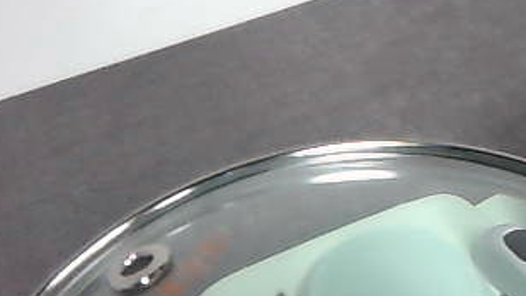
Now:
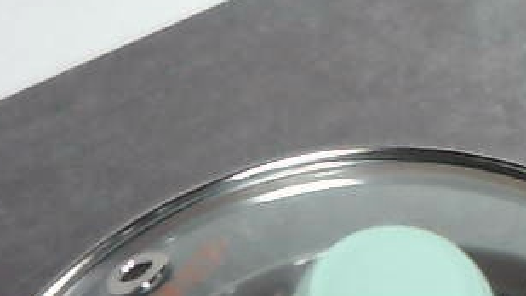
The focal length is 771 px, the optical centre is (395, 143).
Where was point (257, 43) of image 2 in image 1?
out of view
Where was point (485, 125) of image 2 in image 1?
out of view
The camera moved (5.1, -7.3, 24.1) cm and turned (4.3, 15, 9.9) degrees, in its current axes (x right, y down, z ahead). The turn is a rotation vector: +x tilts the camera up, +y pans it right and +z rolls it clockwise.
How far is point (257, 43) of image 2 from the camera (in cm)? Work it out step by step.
Same point in image 1: out of view, so can't triangulate
Depth ≈ 55.3 cm
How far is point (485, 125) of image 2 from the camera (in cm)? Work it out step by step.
Same point in image 1: out of view, so can't triangulate
Depth ≈ 49.0 cm
